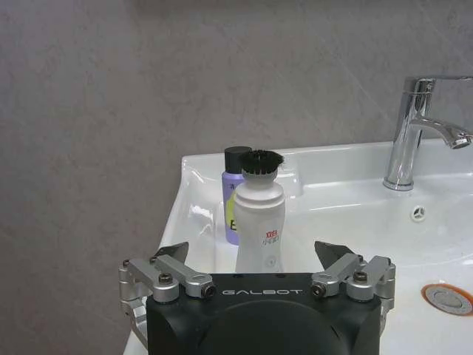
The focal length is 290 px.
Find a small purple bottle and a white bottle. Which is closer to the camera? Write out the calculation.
Small purple bottle: at (232, 177), depth: about 34.9 cm
White bottle: at (260, 206), depth: about 21.5 cm
Compare the depths: 21.5 < 34.9
Closer: white bottle
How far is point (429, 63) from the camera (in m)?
0.533
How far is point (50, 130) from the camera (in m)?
0.522
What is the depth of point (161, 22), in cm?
47.7
